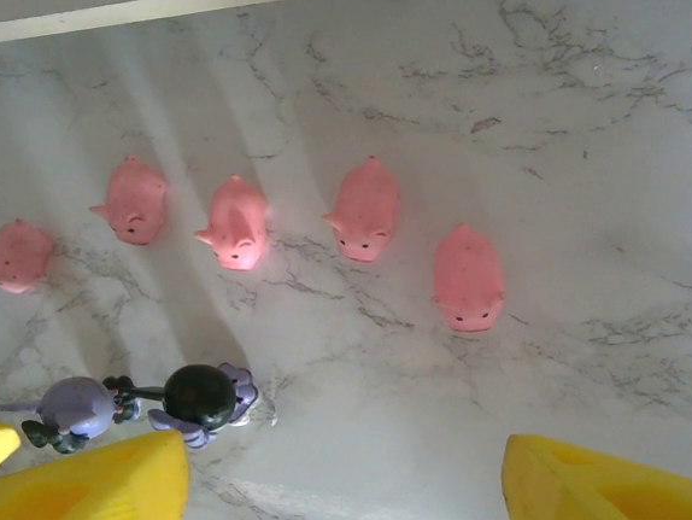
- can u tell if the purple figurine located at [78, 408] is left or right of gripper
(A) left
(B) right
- A
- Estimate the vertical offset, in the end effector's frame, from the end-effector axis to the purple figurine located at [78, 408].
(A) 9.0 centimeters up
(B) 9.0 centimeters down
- B
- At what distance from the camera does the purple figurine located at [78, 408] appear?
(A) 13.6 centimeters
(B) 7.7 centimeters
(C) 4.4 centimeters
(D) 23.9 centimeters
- D
